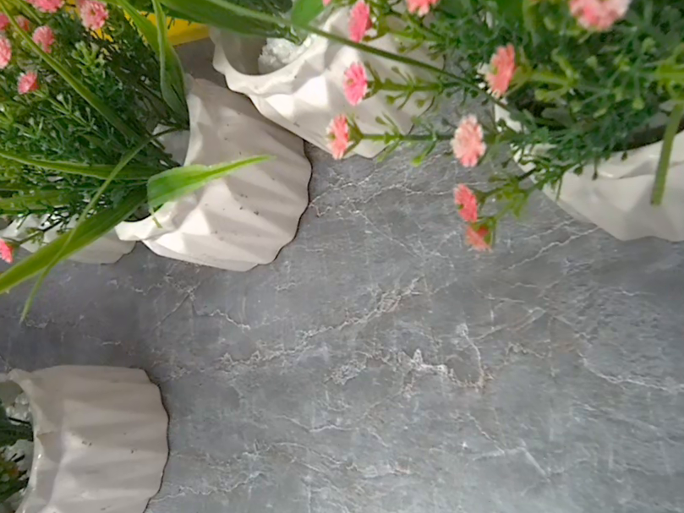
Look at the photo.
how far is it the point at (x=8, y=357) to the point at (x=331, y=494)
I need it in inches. They're about 13.5 inches apart.
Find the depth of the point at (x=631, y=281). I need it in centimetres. That's 22.3 centimetres.
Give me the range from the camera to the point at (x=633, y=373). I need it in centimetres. Maybe 21.7 centimetres.
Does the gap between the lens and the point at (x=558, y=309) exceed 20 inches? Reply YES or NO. NO
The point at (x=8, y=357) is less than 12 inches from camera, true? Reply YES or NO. NO
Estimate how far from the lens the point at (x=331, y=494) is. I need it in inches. That's 11.1 inches.
